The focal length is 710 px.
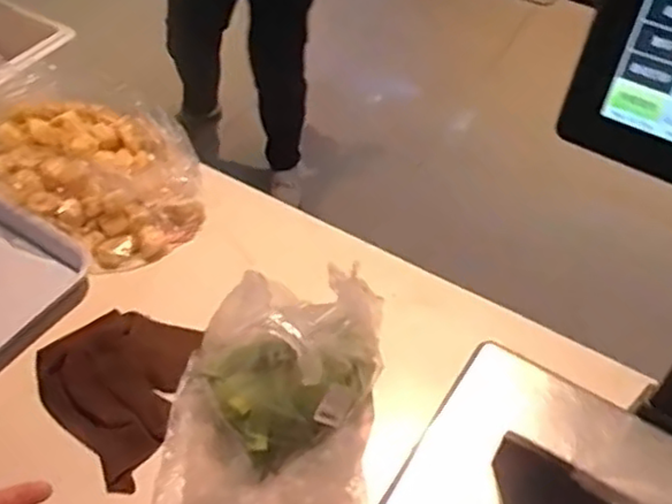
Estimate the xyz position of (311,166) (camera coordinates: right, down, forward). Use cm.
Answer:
(-7.5, -26.0, 216.7)

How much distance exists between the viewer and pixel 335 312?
55.1cm

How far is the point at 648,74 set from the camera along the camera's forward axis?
38.9 centimetres

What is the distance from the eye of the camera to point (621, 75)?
1.296 ft

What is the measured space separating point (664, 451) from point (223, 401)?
0.39m

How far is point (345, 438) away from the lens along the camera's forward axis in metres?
0.67

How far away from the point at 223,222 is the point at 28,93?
0.32 m

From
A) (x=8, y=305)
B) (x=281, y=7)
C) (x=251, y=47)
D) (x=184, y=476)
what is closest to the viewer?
(x=184, y=476)

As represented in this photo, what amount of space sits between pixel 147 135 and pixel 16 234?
0.658 ft

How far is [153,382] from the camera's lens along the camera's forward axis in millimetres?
724

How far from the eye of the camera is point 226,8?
1801 millimetres

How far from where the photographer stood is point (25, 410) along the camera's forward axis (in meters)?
0.73

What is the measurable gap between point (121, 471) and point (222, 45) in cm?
149.9

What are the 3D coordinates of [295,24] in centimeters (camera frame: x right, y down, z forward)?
(-10.0, -56.0, 176.0)

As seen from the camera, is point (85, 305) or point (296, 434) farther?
point (85, 305)

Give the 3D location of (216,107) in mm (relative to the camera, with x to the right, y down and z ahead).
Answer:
(-371, -451, 2238)

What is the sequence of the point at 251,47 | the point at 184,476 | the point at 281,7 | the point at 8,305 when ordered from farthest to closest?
1. the point at 251,47
2. the point at 281,7
3. the point at 8,305
4. the point at 184,476

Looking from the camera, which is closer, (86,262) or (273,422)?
(273,422)

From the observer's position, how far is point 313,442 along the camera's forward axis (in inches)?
26.66

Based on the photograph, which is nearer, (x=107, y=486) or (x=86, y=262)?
(x=107, y=486)

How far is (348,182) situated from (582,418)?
5.522 ft

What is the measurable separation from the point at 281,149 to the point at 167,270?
1.24 metres

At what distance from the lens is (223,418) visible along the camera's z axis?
27.95 inches
